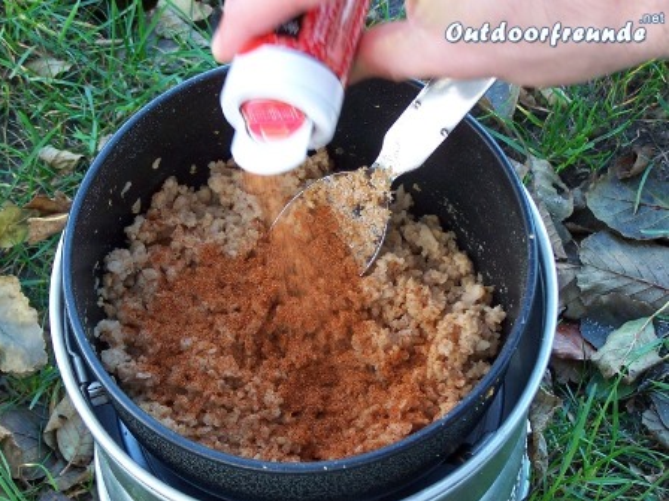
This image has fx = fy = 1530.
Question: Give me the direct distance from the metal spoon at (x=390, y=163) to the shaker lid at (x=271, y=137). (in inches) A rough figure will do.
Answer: about 4 inches

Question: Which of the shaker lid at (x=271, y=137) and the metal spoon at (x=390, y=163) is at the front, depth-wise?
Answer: the shaker lid

